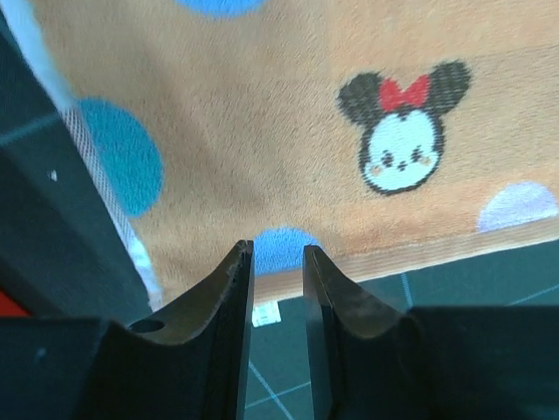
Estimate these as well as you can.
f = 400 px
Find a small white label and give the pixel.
(267, 312)
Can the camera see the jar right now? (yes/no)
No
